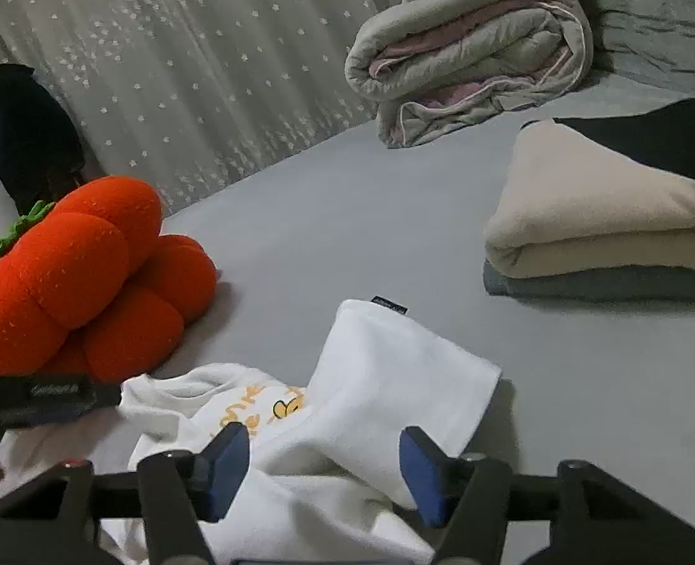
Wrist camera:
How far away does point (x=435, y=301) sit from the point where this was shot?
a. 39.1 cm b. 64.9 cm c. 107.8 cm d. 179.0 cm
a.
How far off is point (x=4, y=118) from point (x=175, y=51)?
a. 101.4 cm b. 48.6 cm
a.
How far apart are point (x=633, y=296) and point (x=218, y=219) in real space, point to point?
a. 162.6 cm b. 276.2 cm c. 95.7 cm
c.
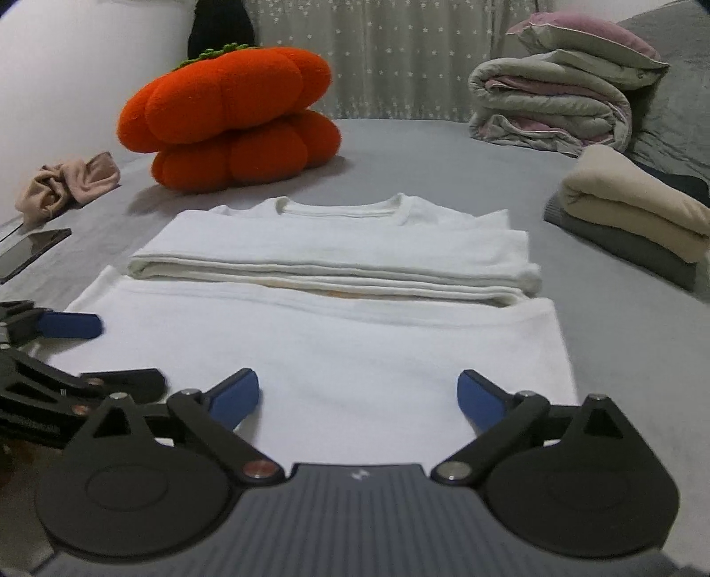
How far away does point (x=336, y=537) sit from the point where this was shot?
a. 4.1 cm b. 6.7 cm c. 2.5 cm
a.
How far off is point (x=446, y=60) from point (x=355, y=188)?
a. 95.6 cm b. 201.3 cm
b.
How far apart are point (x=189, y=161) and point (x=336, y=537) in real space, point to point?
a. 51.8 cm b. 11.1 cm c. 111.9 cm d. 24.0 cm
a.
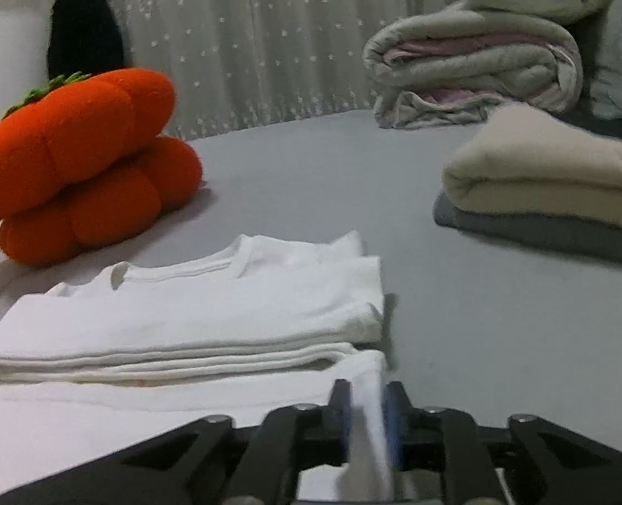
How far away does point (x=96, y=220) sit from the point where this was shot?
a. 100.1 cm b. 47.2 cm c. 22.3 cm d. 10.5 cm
b.
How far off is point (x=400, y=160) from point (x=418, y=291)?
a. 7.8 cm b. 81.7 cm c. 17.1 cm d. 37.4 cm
d.
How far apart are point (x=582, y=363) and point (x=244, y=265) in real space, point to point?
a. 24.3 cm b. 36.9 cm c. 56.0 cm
a.
